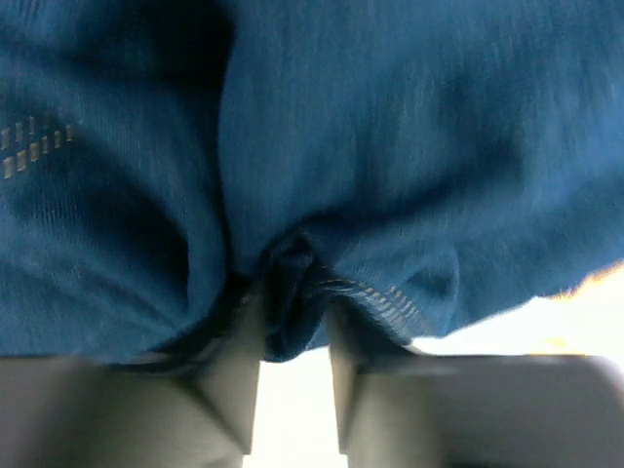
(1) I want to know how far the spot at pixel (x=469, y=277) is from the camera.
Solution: 16.5 centimeters
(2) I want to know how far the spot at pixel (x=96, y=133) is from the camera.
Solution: 9.6 centimeters
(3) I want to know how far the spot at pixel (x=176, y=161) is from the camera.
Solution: 10.4 centimeters
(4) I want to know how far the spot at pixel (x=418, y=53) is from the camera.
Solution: 9.9 centimeters
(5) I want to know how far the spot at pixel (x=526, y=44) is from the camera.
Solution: 10.3 centimeters
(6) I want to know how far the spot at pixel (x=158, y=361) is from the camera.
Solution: 6.9 centimeters
